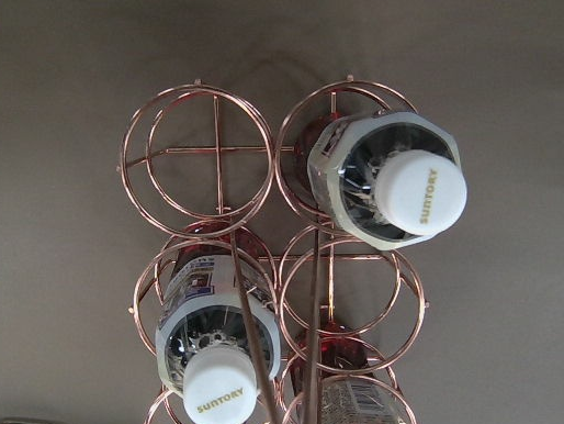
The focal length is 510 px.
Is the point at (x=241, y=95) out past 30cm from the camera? yes
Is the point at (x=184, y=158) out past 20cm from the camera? yes
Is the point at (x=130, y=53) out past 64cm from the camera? no
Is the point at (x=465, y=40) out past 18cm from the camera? yes
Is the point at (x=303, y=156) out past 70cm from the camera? no
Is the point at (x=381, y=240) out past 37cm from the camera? no
